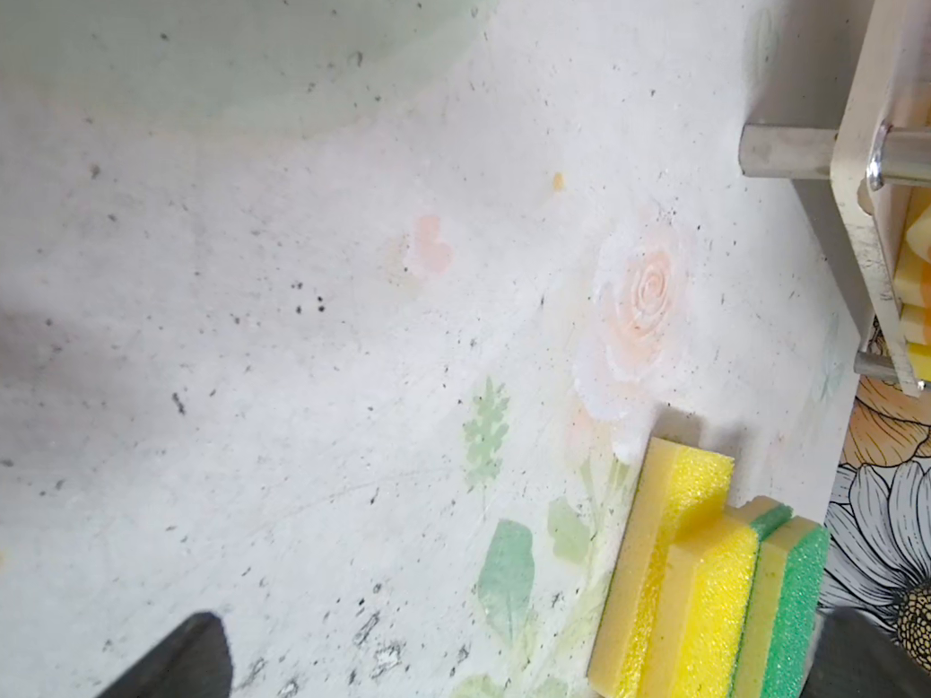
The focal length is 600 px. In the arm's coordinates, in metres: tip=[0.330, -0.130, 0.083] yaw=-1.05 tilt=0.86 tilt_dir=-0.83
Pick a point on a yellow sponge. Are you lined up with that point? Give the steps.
Yellow sponge: pixel (683, 479)
Spot straight below the gripper: (286, 467)
Gap right in the image ≈ 0.179 m
Gap up in the image ≈ -0.082 m
Image right, in the arm's axes = (cos(yaw), sin(yaw)) = (cos(-1.05), sin(-1.05)) = (0.498, -0.867)
Image up, in the arm's axes = (-sin(yaw), cos(yaw)) = (0.867, 0.498)
Move = gap right · image right + gap up · image up = 0.179 · (0.498, -0.867) + (-0.082) · (0.867, 0.498) = (0.018, -0.196) m
Target = tip + move = (0.330, -0.130) + (0.018, -0.196) = (0.348, -0.326) m
Distance to move = √(0.018² + (-0.196)²) = 0.197 m
Lined up (within 0.02 m)? 0.197 ≥ 0.02, so no
